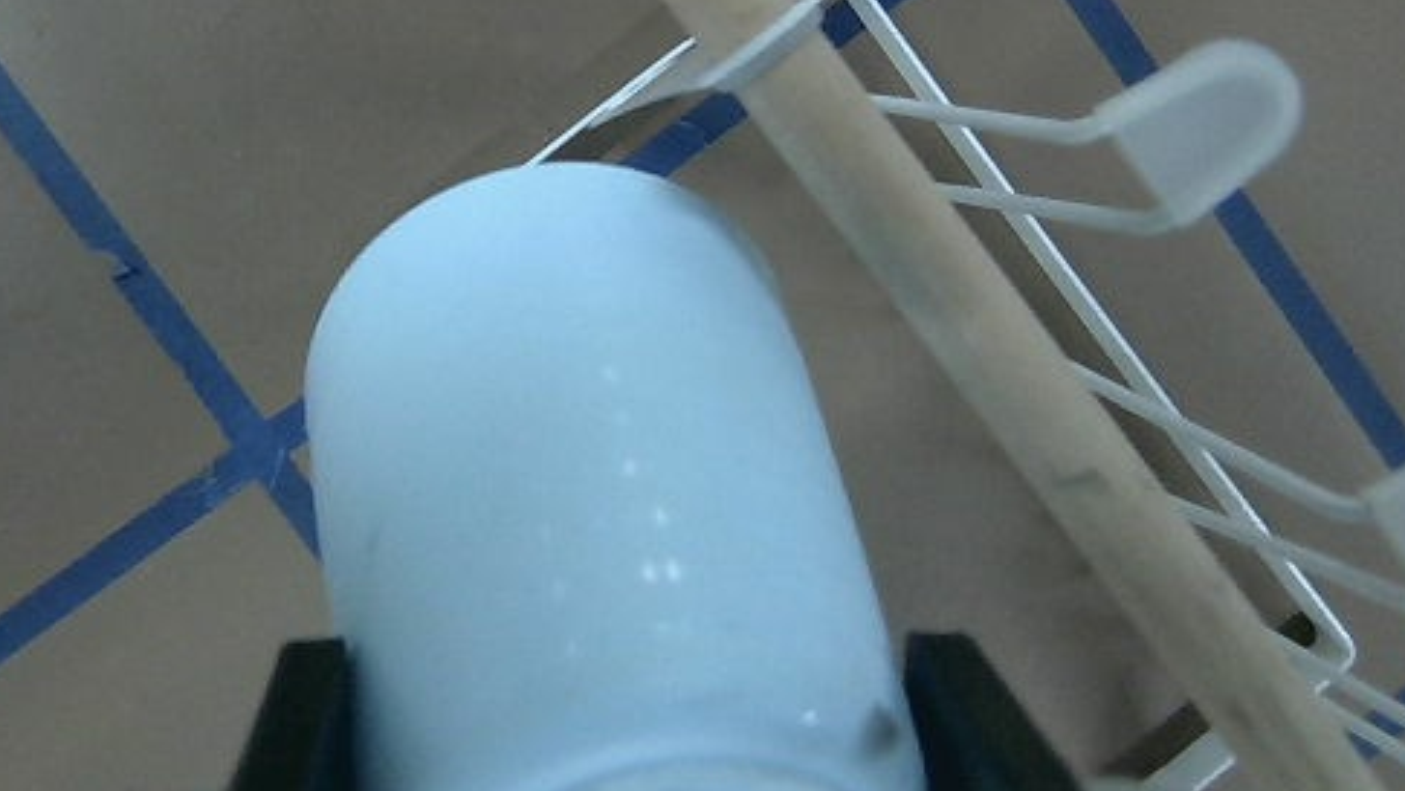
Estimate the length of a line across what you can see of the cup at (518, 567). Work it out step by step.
Real size ≈ 6.1 cm
Edges: (332, 594), (854, 519)
Size in the image = √((854 - 332)² + (594 - 519)²) = 527 px
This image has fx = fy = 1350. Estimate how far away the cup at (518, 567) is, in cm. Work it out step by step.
Depth = focal length × real size / size in the image = 1350 × 6.1 / 527 = 15.6 cm
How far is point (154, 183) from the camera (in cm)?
37.9
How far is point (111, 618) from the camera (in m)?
0.381
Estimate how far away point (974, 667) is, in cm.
14.3
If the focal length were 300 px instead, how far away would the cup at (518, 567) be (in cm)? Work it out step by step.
Depth = focal length × real size / size in the image = 300 × 6.1 / 527 = 3.5 cm
